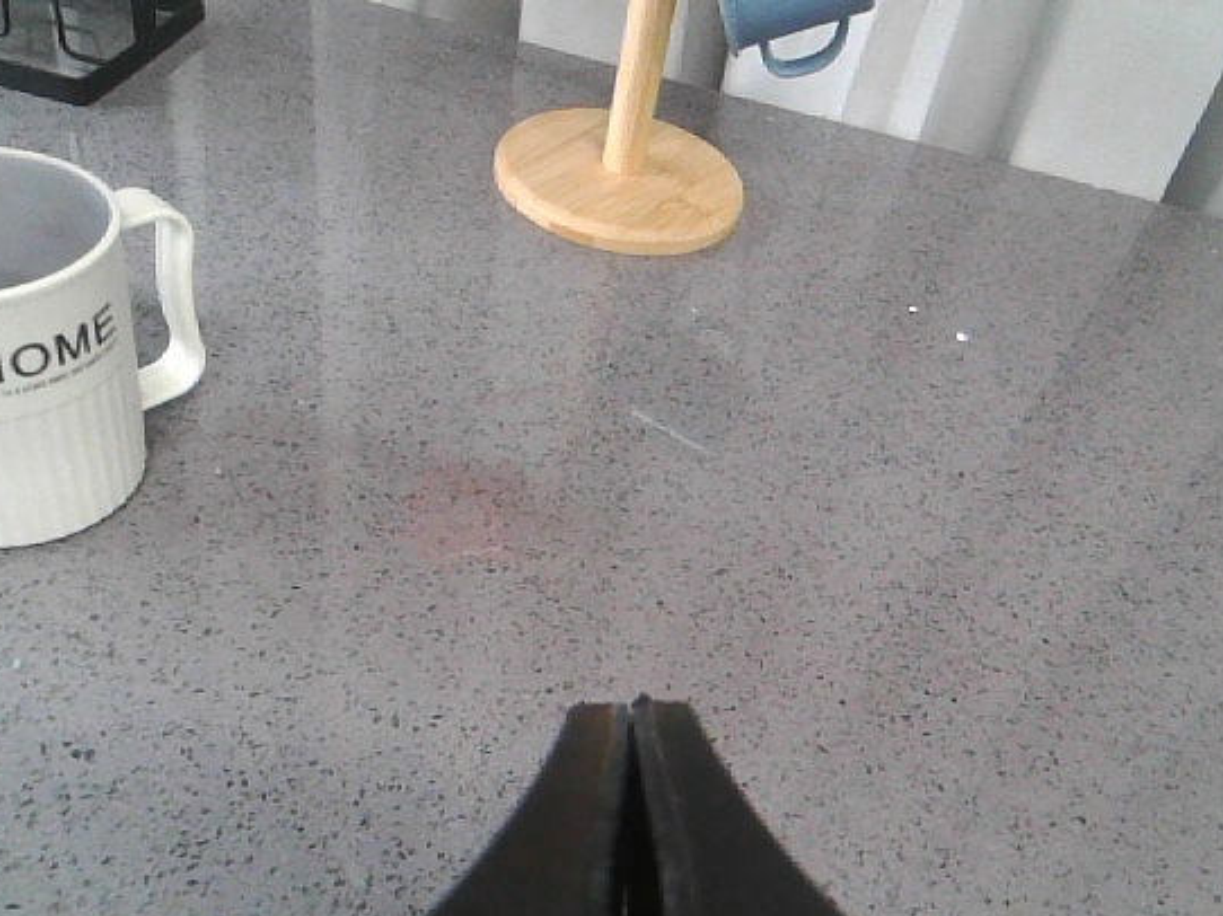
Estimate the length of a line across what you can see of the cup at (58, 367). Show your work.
Actual size: about 11.5 cm
Opposite edges: (58, 159), (58, 535)
Size in the image = 535 - 159 = 376 px
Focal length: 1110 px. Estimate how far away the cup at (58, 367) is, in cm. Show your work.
Depth = focal length * actual size / size in the image = 1110 * 11.5 / 376 = 33.9 cm
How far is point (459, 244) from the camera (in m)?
0.520
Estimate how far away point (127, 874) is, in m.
0.287
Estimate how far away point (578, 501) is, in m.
0.413
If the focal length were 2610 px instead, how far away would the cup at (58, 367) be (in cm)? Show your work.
Depth = focal length * actual size / size in the image = 2610 * 11.5 / 376 = 79.8 cm
